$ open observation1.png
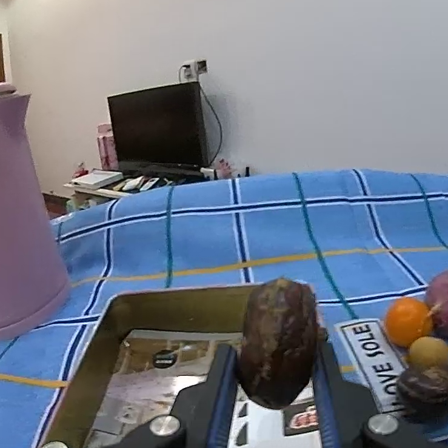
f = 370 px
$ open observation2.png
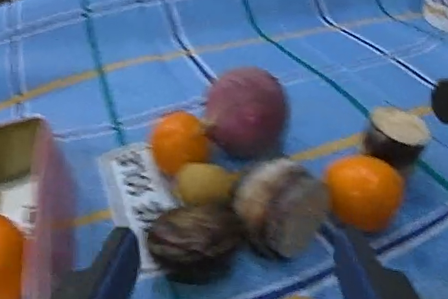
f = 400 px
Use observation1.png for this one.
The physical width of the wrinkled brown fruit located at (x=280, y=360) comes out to 2 centimeters.
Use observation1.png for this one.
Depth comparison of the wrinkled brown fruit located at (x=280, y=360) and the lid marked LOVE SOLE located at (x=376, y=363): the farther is the lid marked LOVE SOLE.
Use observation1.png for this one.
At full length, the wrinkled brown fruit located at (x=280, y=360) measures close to 4 centimeters.
